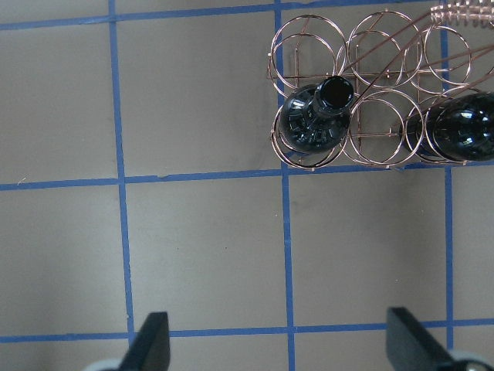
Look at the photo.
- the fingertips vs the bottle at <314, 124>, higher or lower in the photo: Lower
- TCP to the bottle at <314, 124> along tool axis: 18.7 centimetres
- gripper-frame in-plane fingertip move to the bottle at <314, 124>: Right 4.9 centimetres, up 10.0 centimetres
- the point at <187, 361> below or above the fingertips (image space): Below
